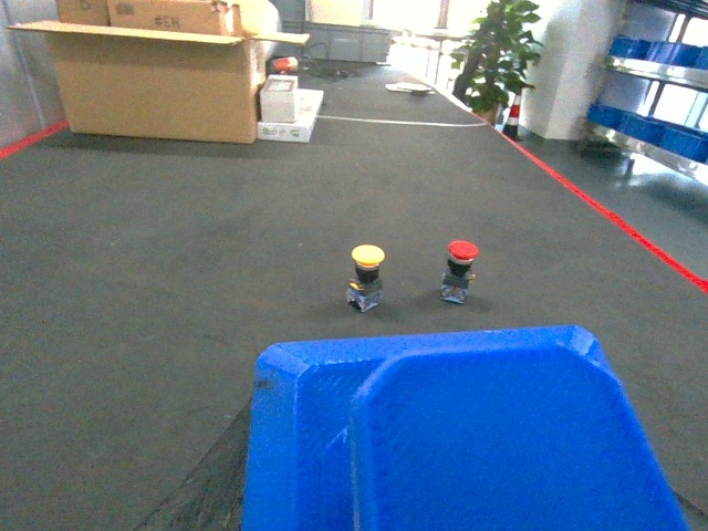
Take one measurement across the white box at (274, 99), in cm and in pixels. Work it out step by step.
Physical size ≈ 9.7 cm
Edges: (260, 99), (298, 99)
Size in pixels = 298 - 260 = 38 px
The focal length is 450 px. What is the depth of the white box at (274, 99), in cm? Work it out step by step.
Distance = focal length × physical size / size in pixels = 450 × 9.7 / 38 = 114.9 cm
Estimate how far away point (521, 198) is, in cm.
98.5
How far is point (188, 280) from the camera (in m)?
0.613
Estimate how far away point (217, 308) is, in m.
0.563
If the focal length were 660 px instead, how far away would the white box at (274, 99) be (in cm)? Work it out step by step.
Distance = focal length × physical size / size in pixels = 660 × 9.7 / 38 = 168.5 cm
